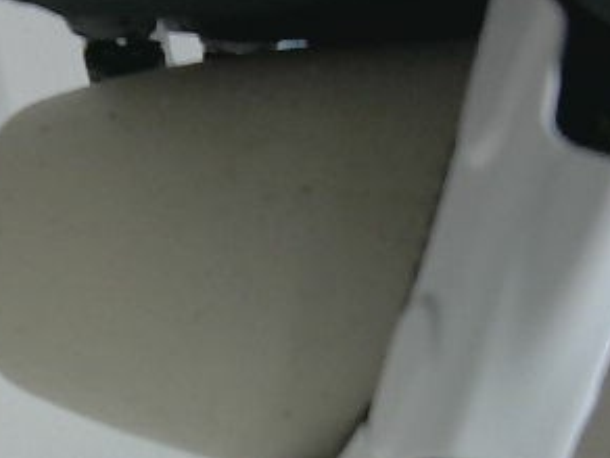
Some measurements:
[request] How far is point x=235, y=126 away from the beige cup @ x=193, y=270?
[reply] 1.9 centimeters
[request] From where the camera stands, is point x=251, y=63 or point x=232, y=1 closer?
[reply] point x=232, y=1
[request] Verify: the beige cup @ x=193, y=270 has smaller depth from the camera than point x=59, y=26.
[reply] yes
